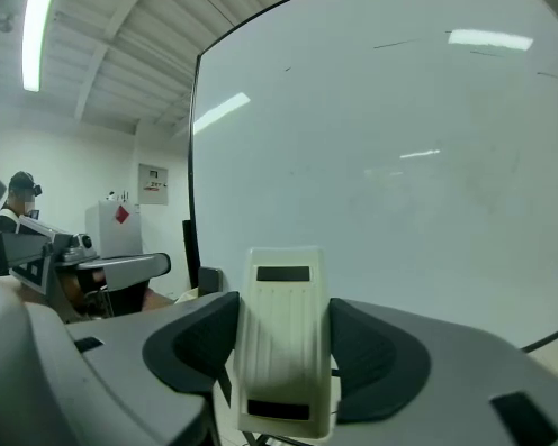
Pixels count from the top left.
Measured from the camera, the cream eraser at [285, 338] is 83 millimeters away.
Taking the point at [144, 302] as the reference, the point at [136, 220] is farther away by 1390 millimeters.
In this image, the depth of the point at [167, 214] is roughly 2163 millimeters.
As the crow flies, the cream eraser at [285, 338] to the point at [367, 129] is 259 millimeters.
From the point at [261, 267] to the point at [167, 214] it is 2585 millimeters.
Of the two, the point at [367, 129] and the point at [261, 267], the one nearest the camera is the point at [261, 267].
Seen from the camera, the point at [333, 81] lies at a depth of 217 millimeters.
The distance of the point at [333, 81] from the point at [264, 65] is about 170 millimeters.
